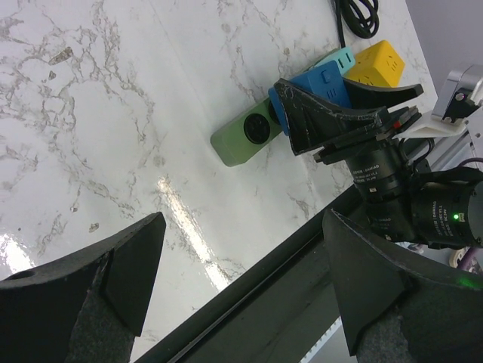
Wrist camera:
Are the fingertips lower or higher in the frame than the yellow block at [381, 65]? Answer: Lower
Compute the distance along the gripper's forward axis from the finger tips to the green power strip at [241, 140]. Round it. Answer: Around 17 cm
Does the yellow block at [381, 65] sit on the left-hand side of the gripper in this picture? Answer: No
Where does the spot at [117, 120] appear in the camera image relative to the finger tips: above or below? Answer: Above
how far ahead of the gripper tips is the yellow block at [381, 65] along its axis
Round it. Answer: Around 33 cm
